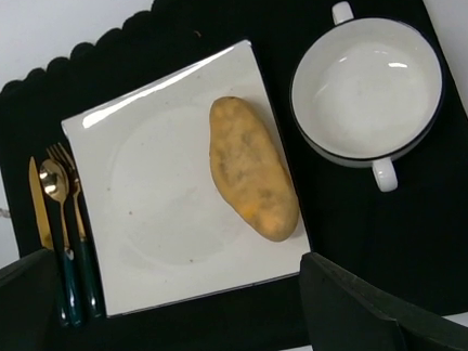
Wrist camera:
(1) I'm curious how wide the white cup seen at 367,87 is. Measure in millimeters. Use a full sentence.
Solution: From the image, the width of the white cup seen at 367,87 is estimated at 106 mm.
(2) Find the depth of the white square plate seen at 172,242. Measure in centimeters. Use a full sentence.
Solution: The distance between the lens and the white square plate seen at 172,242 is 40.9 cm.
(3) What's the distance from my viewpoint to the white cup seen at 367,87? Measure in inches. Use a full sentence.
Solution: From the lens, the white cup seen at 367,87 is about 13.4 in away.
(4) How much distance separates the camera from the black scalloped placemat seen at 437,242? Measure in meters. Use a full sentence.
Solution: Measured from the camera, the black scalloped placemat seen at 437,242 is 0.326 m away.
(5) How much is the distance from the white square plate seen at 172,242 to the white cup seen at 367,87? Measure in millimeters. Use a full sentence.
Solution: From the white square plate seen at 172,242 to the white cup seen at 367,87 it is 218 mm.
